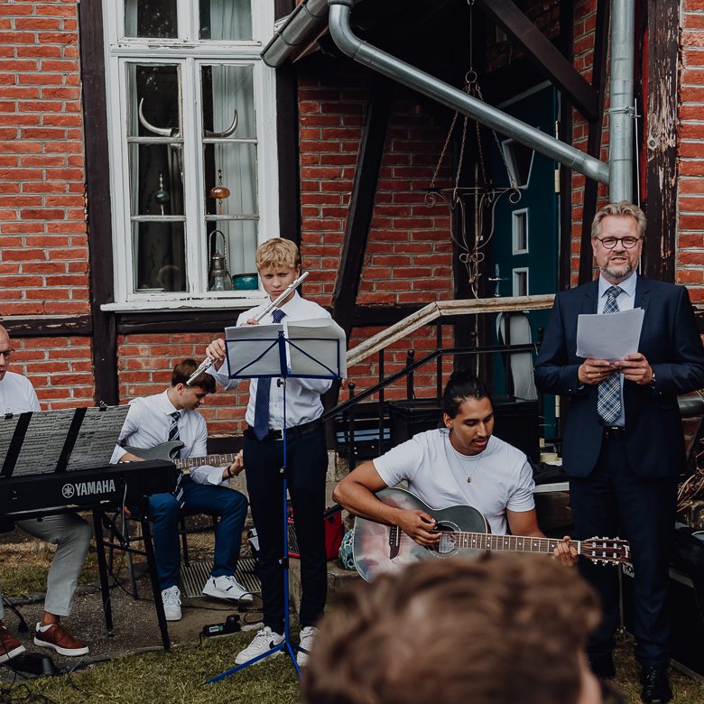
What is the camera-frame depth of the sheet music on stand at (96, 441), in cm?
481.2
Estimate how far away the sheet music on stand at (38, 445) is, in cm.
469.5
